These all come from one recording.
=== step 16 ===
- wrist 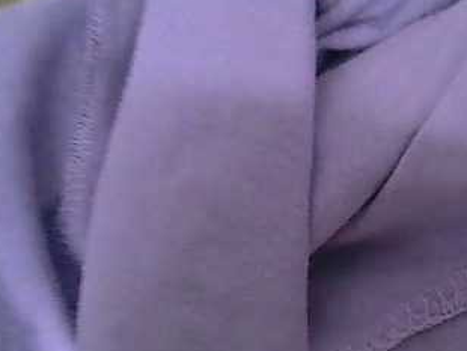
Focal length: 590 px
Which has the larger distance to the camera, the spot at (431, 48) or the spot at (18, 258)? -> the spot at (18, 258)
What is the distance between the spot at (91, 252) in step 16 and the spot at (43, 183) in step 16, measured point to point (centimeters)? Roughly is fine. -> ~3 centimetres
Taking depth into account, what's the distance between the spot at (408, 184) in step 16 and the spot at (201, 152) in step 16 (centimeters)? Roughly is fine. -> ~4 centimetres
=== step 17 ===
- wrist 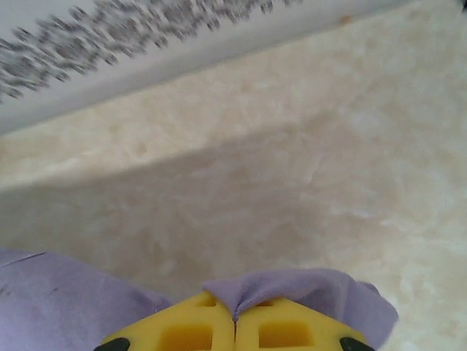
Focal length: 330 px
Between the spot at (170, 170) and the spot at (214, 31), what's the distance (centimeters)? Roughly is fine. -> ~16 centimetres
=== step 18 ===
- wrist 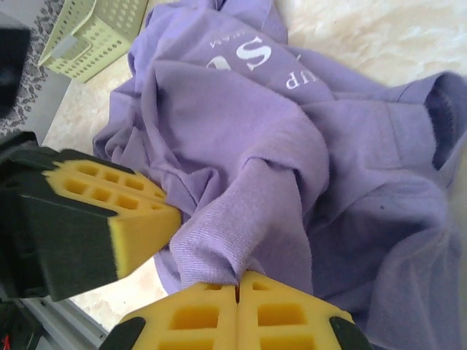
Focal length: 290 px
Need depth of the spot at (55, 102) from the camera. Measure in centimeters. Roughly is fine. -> ~72 centimetres
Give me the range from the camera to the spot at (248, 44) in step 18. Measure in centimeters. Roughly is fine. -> ~22 centimetres
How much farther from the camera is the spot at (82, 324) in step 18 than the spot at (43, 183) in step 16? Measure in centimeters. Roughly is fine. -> 15 centimetres
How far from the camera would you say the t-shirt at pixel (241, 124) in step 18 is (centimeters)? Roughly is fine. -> ~17 centimetres
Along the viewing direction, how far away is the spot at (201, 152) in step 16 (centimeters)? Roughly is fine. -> ~13 centimetres
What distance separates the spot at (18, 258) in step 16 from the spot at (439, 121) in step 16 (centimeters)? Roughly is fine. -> ~10 centimetres
